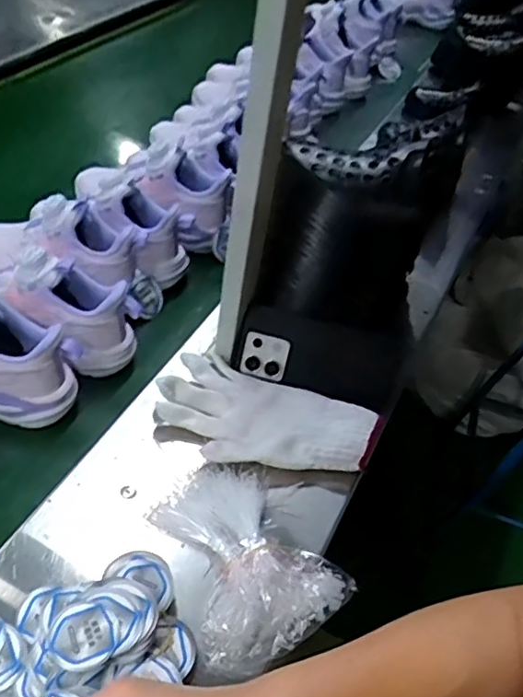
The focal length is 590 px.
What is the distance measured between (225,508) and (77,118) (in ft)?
2.97

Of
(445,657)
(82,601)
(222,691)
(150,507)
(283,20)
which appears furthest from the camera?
(150,507)

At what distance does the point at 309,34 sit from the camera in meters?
1.28

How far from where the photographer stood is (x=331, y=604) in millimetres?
440

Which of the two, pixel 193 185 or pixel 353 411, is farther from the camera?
pixel 193 185

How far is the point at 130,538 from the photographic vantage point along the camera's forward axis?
1.575ft

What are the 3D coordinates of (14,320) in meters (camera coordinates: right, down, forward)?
(-0.233, -0.020, 0.573)

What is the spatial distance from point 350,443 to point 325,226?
208 millimetres

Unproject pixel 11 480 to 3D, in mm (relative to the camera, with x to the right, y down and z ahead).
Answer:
(-234, 125, 535)

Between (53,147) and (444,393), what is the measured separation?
110.8 cm

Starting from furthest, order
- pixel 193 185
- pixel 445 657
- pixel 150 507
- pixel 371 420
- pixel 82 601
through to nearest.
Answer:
pixel 193 185
pixel 371 420
pixel 150 507
pixel 82 601
pixel 445 657

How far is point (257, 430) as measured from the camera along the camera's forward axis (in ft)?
1.88

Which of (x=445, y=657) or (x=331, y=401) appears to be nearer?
(x=445, y=657)

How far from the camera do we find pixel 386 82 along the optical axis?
1.50 meters

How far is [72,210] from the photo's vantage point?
2.221ft

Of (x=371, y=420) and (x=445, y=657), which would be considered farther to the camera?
(x=371, y=420)

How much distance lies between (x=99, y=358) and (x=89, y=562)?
0.23m

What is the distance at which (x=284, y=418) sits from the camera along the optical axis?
58.5 cm

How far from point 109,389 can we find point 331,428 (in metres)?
0.25

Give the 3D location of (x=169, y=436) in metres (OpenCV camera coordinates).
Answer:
(-0.092, 0.092, 0.586)

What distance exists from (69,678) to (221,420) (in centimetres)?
27.5

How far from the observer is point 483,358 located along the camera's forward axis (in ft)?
5.25

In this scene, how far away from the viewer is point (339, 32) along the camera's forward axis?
4.386 feet
